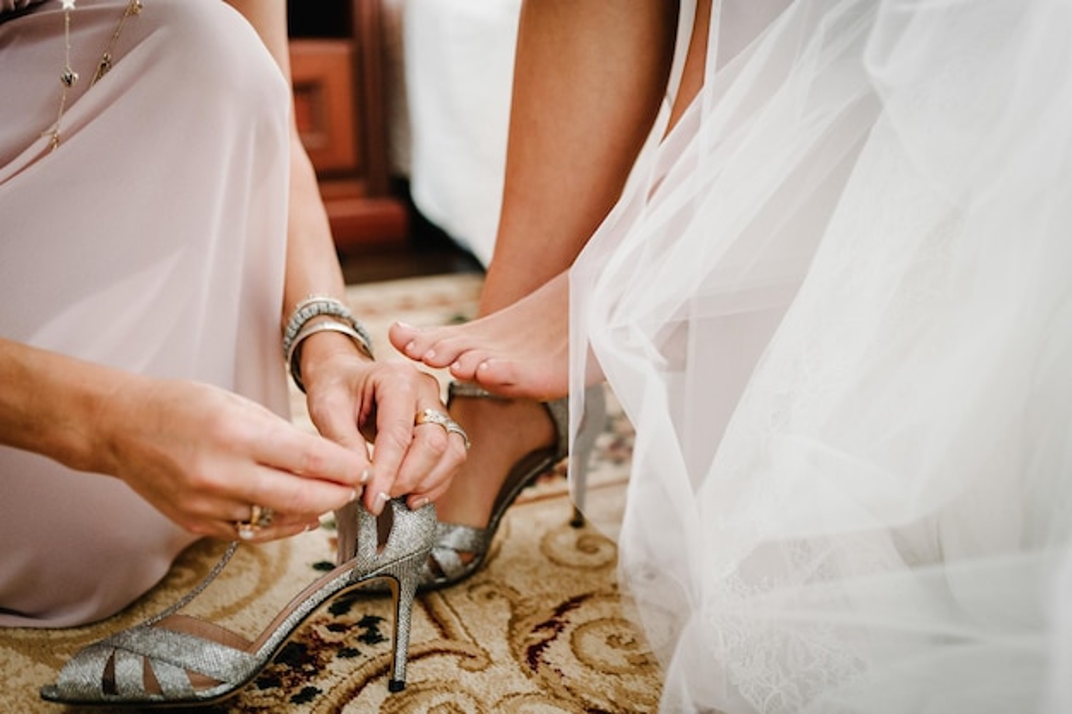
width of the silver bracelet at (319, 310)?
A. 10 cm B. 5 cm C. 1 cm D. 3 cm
B
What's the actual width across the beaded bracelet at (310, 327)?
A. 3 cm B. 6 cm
B
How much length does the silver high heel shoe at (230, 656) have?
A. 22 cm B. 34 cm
A
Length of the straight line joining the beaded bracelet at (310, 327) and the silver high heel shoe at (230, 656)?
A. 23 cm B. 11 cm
A
